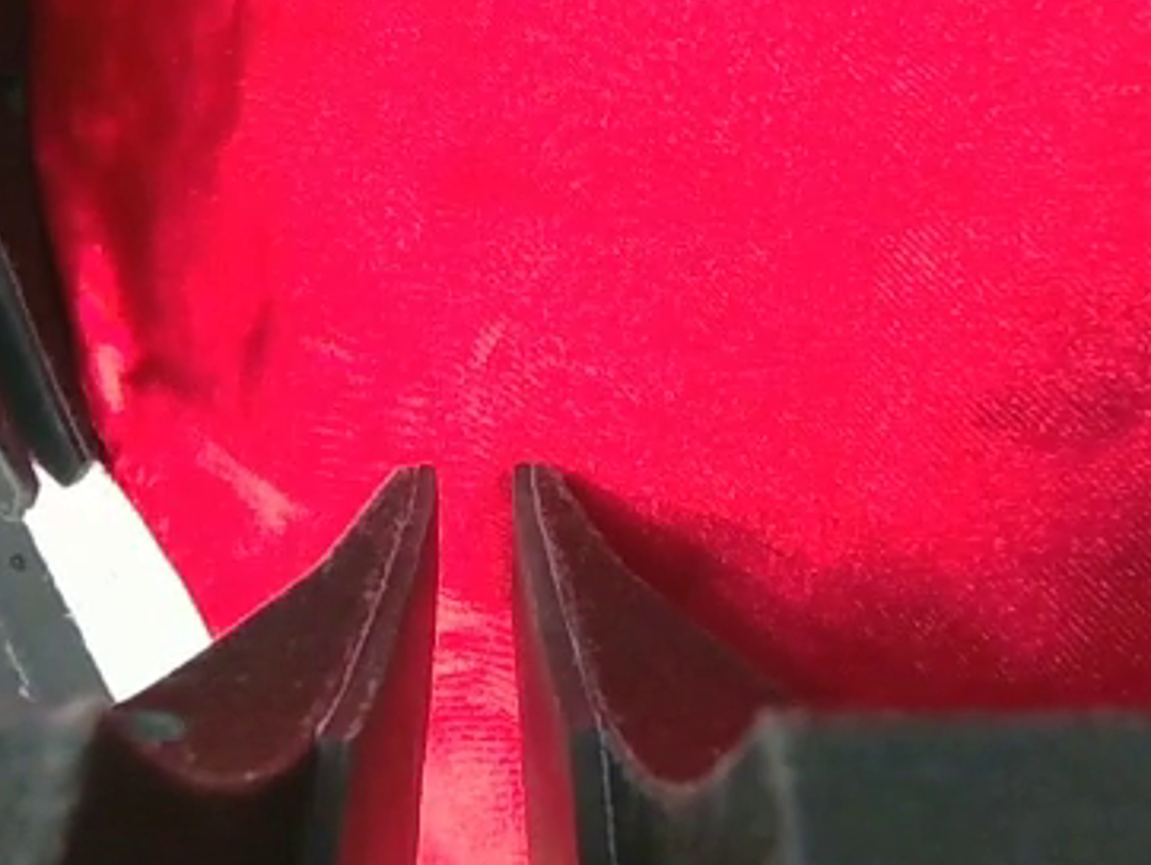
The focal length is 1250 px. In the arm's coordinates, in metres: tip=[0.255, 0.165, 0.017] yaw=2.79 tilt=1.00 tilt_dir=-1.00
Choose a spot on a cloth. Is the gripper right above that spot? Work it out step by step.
Cloth: pixel (844, 58)
Going straight down, the gripper lands at: (512, 482)
Offset right in the picture ≈ 0.044 m
Offset up in the picture ≈ 0.054 m
Picture right, in the arm's axes = (cos(yaw), sin(yaw)) = (cos(2.79), sin(2.79)) = (-0.939, 0.344)
Picture up, in the arm's axes = (-sin(yaw), cos(yaw)) = (-0.344, -0.939)
Move = offset right × picture right + offset up × picture up = 0.044 × (-0.939, 0.344) + 0.054 × (-0.344, -0.939) = (-0.060, -0.036) m
Target = tip + move = (0.255, 0.165) + (-0.060, -0.036) = (0.195, 0.129) m
Length of the move = √((-0.060)² + (-0.036)²) = 0.070 m
Lined up (within 0.02 m)? 0.070 ≥ 0.02, so no
